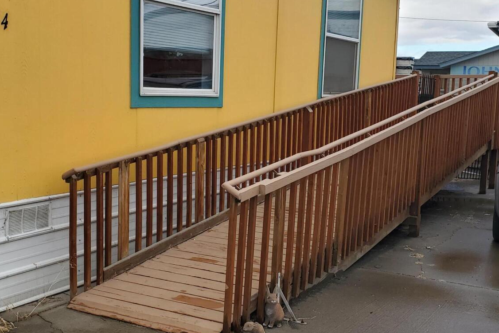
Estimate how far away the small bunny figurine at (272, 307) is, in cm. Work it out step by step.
Opposite edges: (274, 289), (273, 327)
Real size ≈ 26.9 cm
Apparent size = √((274 − 273)² + (327 − 289)²) = 38 px
Focal length ≈ 620 px
Distance = focal length × real size ÷ apparent size = 620 × 26.9 ÷ 38 = 438.9 cm
